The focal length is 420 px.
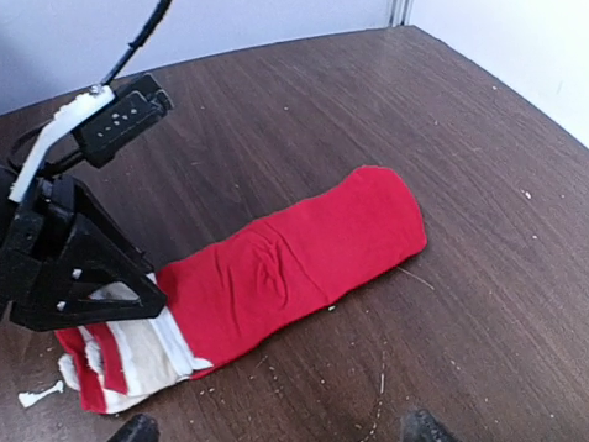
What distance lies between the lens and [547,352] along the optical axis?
255 mm

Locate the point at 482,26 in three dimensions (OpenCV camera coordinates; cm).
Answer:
(27.9, -28.2, 52.9)

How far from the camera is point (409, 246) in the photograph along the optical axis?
0.30m

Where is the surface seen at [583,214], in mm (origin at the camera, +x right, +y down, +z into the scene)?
(292, -5, 356)

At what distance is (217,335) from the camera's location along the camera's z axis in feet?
0.79

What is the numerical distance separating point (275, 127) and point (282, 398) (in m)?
0.26

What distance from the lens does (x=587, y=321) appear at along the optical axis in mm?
274

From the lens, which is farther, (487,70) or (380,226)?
(487,70)

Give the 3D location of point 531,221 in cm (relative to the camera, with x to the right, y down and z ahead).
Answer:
(21.6, 0.1, 34.1)

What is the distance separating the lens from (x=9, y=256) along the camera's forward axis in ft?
0.52

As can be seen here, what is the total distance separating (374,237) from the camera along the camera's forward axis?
29.5 centimetres

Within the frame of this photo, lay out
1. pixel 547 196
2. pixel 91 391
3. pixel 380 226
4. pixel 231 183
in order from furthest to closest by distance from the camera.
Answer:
1. pixel 547 196
2. pixel 231 183
3. pixel 380 226
4. pixel 91 391

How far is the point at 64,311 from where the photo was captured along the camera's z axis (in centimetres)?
19.5

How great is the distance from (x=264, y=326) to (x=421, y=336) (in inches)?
4.08

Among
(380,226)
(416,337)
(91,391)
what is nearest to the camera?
(91,391)

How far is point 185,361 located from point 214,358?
0.055 feet

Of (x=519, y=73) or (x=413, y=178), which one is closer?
(x=413, y=178)

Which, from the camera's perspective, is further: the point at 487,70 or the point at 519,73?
the point at 487,70

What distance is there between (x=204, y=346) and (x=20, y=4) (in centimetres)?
41.9

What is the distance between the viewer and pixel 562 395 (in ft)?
0.76

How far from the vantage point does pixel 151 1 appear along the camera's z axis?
443 mm

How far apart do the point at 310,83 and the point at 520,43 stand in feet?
1.01

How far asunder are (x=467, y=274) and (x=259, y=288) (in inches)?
6.17
